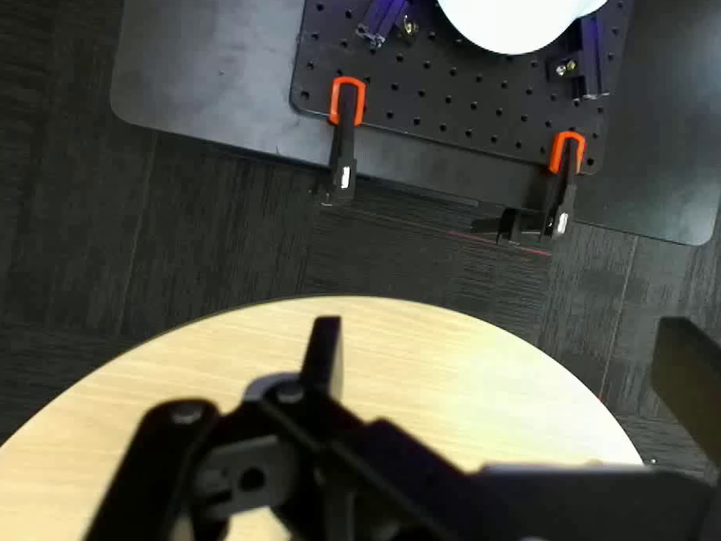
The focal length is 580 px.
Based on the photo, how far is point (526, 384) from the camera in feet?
2.255

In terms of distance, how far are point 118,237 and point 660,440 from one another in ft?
4.769

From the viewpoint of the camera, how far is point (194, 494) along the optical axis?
92mm

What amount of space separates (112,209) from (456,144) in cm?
95.5

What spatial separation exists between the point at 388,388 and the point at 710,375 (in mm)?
542

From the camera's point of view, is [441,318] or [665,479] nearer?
[665,479]

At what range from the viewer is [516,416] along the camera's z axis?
2.260ft

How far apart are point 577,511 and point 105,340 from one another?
1323 millimetres

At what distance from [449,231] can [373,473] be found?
1319 mm

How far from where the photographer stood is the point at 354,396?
0.649m

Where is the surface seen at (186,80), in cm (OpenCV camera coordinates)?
(-14.6, -16.0, 49.5)

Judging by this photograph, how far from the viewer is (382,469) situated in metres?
0.087

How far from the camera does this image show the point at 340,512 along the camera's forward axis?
0.097m

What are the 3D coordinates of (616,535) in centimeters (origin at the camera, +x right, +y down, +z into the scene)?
(3.7, 3.8, 8.1)

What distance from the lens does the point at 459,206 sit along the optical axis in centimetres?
138.0

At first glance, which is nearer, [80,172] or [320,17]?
[320,17]

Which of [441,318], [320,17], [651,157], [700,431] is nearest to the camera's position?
[700,431]

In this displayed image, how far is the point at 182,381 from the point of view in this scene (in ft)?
2.011

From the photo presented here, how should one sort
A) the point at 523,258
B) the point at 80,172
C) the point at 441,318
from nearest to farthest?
the point at 441,318, the point at 80,172, the point at 523,258

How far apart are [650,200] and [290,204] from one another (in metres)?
0.867

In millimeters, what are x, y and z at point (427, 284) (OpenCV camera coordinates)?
(161, 34, 1380)

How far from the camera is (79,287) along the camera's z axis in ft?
4.114

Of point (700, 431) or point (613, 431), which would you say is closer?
point (700, 431)
